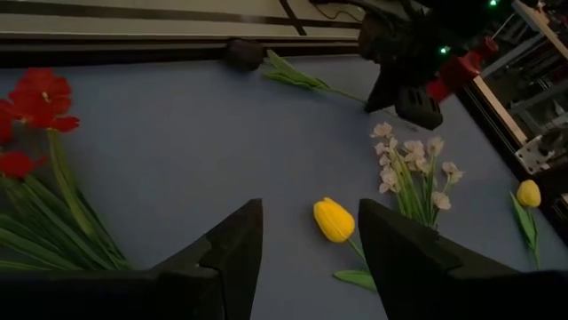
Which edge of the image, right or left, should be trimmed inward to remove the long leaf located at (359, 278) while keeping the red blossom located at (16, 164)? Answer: Right
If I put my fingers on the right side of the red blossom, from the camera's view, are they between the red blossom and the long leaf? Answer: Yes
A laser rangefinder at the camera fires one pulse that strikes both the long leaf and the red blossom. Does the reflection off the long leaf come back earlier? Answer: No
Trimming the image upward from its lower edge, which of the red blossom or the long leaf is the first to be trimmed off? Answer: The long leaf
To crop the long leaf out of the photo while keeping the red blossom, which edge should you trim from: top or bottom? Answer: Bottom
